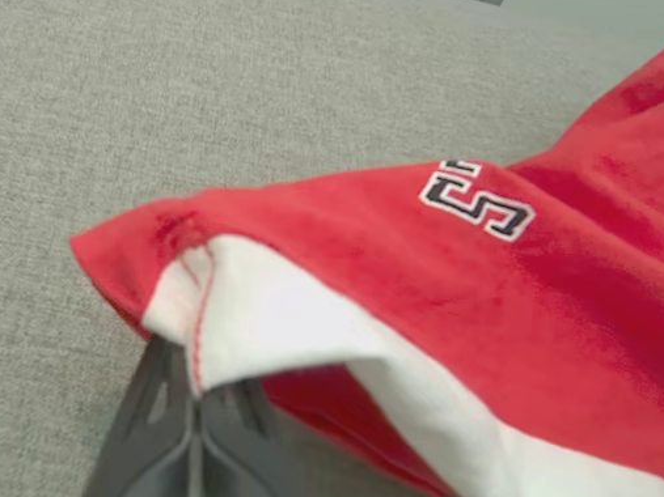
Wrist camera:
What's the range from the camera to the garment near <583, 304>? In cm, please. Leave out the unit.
14.9
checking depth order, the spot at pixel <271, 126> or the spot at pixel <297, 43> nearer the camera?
spot at pixel <271, 126>
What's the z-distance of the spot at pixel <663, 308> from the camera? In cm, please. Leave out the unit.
14.5
